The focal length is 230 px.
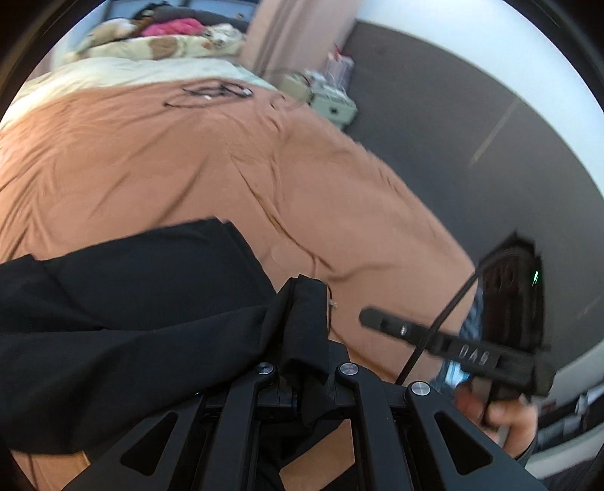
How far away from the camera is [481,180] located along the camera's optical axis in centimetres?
88.4

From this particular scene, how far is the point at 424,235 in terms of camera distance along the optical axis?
0.463 metres

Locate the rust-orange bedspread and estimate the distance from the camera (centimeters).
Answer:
(188, 158), 32.3 centimeters

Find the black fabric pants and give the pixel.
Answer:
[132, 321]

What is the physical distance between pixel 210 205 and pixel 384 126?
1.362 m

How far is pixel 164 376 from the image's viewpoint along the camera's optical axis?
0.198 ft

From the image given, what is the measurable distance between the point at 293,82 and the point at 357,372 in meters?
1.523

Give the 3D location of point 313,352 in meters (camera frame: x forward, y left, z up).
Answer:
(0.079, -0.004, -0.033)

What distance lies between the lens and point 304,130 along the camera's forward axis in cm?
48.3

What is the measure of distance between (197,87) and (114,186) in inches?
20.24

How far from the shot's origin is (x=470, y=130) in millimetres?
827

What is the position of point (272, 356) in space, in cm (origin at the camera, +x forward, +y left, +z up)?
(8.7, 1.2, -3.9)

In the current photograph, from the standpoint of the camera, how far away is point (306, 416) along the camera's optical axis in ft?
0.212

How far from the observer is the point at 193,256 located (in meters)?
0.214

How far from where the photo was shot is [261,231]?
28.7 centimetres

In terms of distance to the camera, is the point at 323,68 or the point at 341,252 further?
the point at 323,68

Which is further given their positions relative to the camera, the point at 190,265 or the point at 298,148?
the point at 298,148

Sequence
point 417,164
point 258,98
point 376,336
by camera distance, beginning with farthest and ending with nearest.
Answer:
point 417,164 > point 258,98 > point 376,336

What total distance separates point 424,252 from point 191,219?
41.4 centimetres
